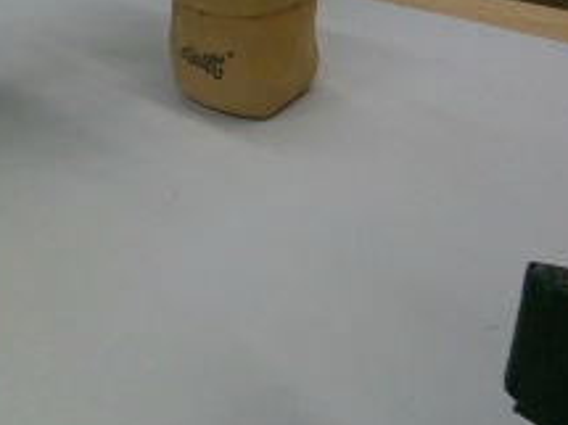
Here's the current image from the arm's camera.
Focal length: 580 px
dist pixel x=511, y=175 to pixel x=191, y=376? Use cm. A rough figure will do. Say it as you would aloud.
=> Seventeen centimetres
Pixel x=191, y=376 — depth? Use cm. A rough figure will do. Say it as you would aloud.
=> Nineteen centimetres
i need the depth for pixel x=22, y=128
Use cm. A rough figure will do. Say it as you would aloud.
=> Thirty-three centimetres
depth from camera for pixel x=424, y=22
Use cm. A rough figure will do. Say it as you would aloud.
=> Forty-one centimetres
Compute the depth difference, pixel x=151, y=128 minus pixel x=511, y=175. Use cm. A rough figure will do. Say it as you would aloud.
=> Four centimetres
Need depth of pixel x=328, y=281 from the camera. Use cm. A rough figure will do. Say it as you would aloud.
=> Twenty-three centimetres
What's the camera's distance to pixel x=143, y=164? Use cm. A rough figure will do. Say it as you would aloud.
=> Twenty-nine centimetres
